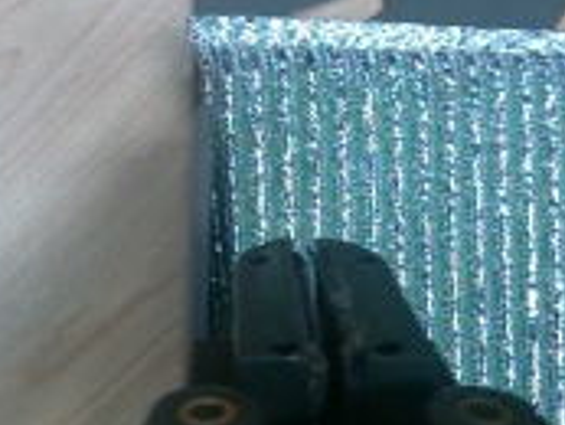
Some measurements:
What is the distance between the camera and the surface at x=125, y=331? (in m)
0.161 m.
The surface at x=547, y=259 is how far from the surface at x=494, y=4? (in m)
It comes to 0.069 m.
In three-dimensional space, how far apart are the surface at x=256, y=420 and the surface at x=370, y=393? (in m)
0.014 m
Along the viewing direction, how far away is the surface at x=256, y=420? (in m)
0.070 m from the camera.
